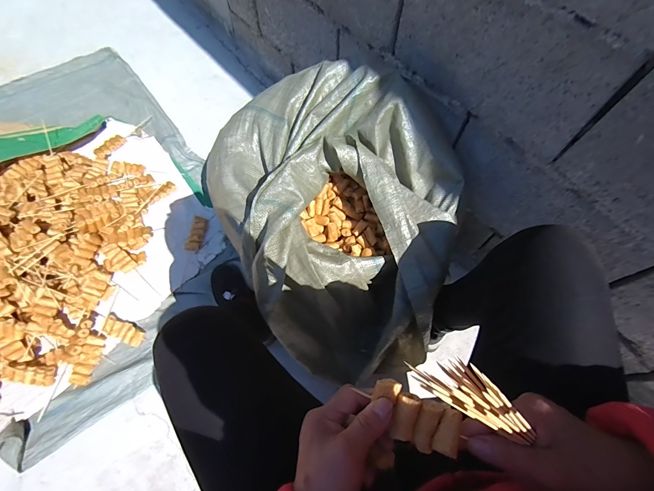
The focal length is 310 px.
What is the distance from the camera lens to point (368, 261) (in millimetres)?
645

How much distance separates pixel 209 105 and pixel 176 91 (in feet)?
0.503

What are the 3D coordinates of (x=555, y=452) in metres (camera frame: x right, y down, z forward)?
(0.171, 0.155, 0.230)

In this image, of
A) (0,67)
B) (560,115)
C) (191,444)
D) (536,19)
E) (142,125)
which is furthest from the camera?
(0,67)

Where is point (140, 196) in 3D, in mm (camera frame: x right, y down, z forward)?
(-560, -147, 923)

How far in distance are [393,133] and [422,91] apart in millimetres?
127

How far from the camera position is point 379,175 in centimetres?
60.2

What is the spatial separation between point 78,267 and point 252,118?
1.933 feet

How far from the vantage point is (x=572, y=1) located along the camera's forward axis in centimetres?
39.6

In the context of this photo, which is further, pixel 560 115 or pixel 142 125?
pixel 142 125

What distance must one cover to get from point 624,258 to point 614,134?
226 millimetres

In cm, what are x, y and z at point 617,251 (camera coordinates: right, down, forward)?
(50.5, 1.0, 53.5)

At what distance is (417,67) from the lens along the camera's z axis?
2.120 ft

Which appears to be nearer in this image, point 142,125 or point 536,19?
point 536,19

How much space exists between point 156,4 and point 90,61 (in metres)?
0.461

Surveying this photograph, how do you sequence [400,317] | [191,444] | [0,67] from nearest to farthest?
[191,444]
[400,317]
[0,67]

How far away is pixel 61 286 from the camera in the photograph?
2.535 feet

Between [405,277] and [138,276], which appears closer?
[405,277]

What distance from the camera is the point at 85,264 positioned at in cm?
79.7

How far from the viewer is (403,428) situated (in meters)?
0.276

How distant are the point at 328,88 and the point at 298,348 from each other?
0.567 metres

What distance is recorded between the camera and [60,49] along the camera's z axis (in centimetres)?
130.7

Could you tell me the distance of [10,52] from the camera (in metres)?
1.281
